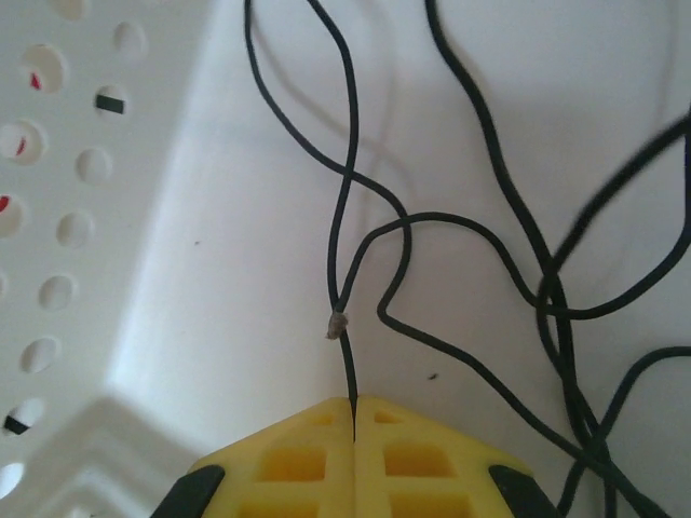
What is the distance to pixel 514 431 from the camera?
8.7 centimetres

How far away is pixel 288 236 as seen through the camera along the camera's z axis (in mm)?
103

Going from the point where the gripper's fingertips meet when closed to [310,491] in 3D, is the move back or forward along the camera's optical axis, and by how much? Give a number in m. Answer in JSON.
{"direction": "back", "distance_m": 0.035}

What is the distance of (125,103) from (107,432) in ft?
0.275

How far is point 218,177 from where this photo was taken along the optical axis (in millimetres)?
109

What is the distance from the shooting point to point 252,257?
10.5cm

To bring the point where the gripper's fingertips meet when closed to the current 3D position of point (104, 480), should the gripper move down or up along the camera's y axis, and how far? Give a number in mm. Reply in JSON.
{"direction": "down", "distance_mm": 21}

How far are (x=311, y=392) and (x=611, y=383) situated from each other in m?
0.063

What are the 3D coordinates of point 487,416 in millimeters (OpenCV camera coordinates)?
(30, 32, 89)

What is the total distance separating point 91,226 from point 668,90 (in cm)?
12.8

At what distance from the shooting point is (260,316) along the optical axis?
4.08 inches

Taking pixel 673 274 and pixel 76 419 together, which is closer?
pixel 673 274

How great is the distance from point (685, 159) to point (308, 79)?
83mm

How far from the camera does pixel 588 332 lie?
8.5 centimetres

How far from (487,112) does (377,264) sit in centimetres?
4.1

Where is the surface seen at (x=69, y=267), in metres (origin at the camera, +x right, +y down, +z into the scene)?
(-0.064, 0.001, 0.099)

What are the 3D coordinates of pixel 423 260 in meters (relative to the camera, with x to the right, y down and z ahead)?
(0.017, -0.001, 0.095)

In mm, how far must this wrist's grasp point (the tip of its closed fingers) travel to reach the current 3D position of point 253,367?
28

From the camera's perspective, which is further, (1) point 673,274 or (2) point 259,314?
(2) point 259,314

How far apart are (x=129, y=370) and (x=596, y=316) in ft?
0.369

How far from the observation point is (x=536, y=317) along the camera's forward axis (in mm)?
88

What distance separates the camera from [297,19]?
0.107 meters

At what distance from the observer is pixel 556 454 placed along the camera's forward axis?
8.5 cm

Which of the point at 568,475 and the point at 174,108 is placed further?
the point at 174,108

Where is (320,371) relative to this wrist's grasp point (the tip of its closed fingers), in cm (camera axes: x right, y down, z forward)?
(-0.8, -0.9, 0.6)
